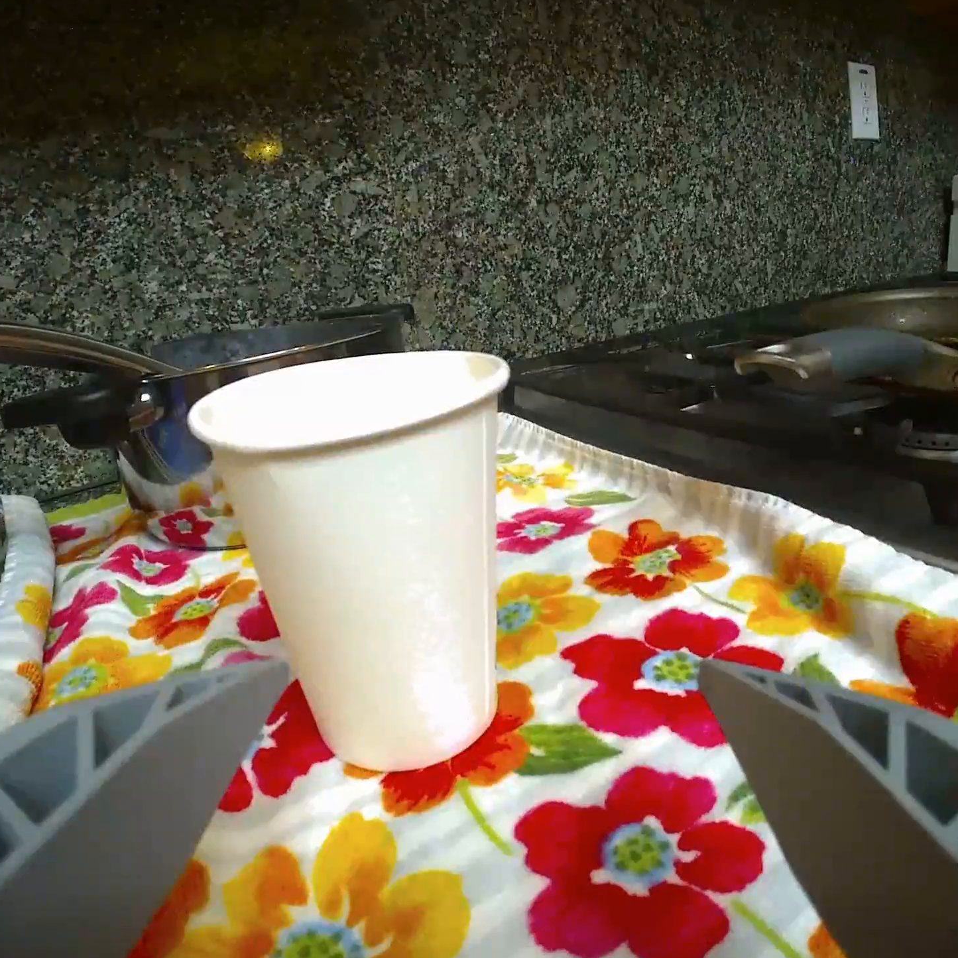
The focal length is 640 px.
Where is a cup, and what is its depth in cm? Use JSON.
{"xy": [369, 559], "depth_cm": 14.8}
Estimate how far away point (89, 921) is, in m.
0.065
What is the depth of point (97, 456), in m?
0.542
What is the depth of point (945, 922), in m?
0.055
